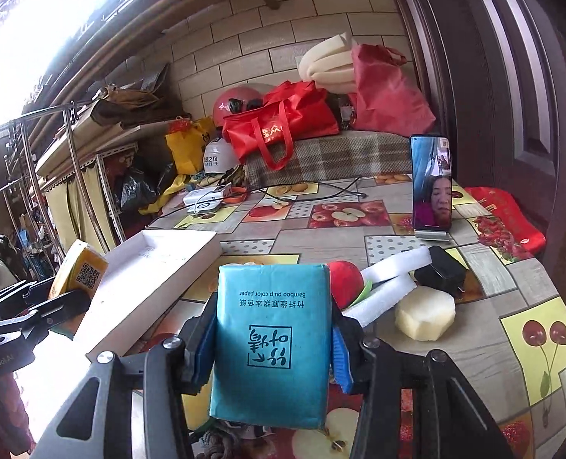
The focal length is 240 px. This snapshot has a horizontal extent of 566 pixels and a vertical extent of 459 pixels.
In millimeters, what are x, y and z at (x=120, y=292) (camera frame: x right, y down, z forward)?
(-288, 111, 339)

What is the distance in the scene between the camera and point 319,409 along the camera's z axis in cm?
7.2

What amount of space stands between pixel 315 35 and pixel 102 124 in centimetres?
99.9

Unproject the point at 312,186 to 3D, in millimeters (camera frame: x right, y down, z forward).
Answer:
(85, -121, 659)

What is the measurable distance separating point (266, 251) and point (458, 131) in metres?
0.71

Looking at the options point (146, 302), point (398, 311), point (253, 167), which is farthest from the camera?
point (253, 167)

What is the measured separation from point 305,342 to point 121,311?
1.132 feet

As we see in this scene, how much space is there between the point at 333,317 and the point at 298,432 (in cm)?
12.8

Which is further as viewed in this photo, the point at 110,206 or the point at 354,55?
the point at 110,206

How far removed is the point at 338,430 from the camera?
0.425 feet

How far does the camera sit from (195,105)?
43.53 inches

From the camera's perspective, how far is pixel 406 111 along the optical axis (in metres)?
0.58

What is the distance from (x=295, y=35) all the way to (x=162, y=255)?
109.8cm

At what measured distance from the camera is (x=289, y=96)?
719 mm

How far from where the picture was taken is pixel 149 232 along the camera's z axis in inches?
19.22

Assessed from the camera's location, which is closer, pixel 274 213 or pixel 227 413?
pixel 227 413

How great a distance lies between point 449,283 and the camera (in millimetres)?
210

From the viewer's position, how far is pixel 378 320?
226 mm

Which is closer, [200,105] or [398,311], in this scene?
[398,311]

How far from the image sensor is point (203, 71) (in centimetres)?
100.5

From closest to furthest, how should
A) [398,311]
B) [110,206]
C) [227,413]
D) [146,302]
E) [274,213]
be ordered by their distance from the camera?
[227,413] < [398,311] < [146,302] < [274,213] < [110,206]

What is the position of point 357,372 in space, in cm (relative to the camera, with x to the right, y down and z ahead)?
(2.5, 4.7, 6.5)

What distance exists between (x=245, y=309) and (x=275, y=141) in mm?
738
